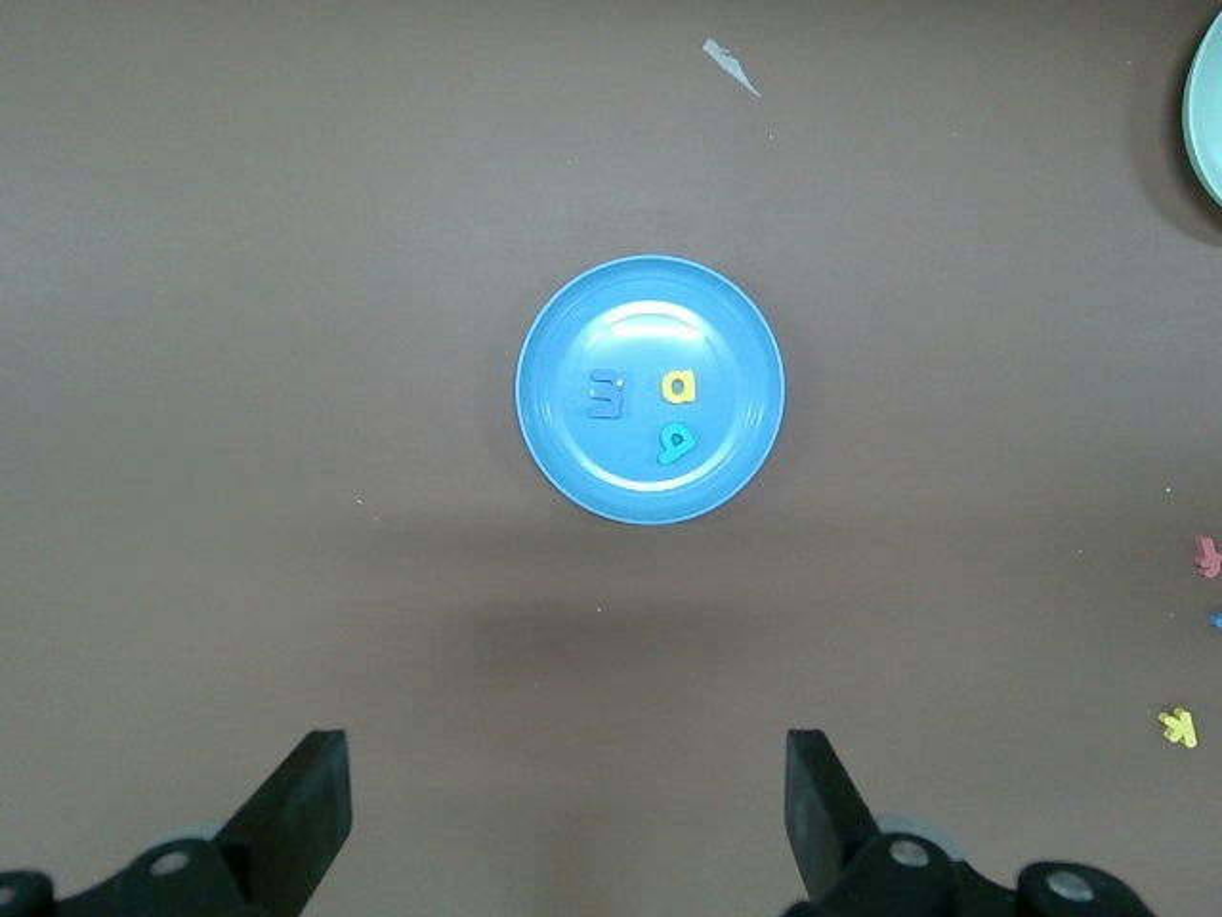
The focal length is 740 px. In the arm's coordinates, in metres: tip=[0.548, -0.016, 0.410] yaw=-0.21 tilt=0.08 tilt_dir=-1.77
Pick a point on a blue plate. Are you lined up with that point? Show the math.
Blue plate: pixel (724, 321)
Spot straight below the gripper: (603, 459)
Error right in the picture ~ 0.091 m
Error up in the picture ~ 0.103 m
Picture right, in the arm's axes = (cos(yaw), sin(yaw)) = (cos(-0.21), sin(-0.21)) = (0.978, -0.208)
Picture up, in the arm's axes = (-sin(yaw), cos(yaw)) = (0.208, 0.978)
Move = error right * picture right + error up * picture up = 0.091 * (0.978, -0.208) + 0.103 * (0.208, 0.978) = (0.110, 0.082) m
Target = tip + move = (0.548, -0.016) + (0.110, 0.082) = (0.658, 0.066) m
Distance to move = sqrt(0.110**2 + 0.082**2) = 0.137 m
Lined up (within 0.02 m)? 0.137 >= 0.02, so no
